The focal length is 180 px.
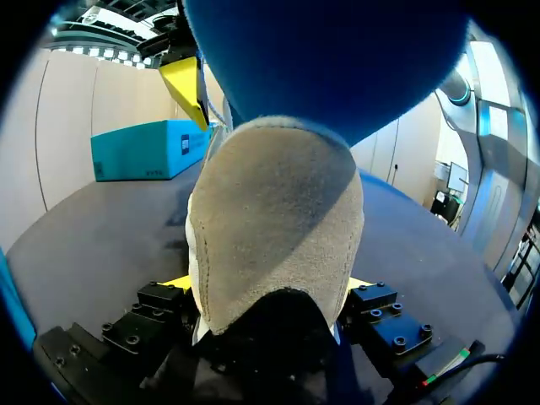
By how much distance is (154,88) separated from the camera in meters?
1.752

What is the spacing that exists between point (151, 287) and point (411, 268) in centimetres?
24.8

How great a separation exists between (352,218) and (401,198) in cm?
46.0

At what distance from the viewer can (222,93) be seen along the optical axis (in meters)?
2.085

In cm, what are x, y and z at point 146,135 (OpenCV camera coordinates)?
(-27.9, -16.3, 31.4)

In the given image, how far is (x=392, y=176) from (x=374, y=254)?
2528 mm

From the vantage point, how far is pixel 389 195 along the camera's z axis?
394 mm

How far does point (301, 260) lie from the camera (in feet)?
0.197

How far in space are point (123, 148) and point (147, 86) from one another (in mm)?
2409

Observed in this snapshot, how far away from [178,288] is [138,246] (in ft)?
0.429

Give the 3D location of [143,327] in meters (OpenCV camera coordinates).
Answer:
(-0.051, 0.049, 0.046)

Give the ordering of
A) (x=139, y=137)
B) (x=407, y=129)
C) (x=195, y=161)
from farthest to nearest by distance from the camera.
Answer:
(x=407, y=129)
(x=195, y=161)
(x=139, y=137)

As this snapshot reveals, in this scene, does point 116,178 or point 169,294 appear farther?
point 116,178

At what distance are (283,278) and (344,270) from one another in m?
0.026

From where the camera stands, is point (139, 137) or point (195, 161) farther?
point (195, 161)

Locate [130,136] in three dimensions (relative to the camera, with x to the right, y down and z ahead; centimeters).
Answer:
(-33.1, -16.9, 30.7)

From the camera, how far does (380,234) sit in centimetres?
22.4

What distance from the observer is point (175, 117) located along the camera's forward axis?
2345 mm

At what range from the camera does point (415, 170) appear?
6.286 feet

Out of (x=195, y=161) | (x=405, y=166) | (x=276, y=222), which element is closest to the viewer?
(x=276, y=222)

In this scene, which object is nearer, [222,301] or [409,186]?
[222,301]

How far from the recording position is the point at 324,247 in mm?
61

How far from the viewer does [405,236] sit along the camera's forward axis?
219mm
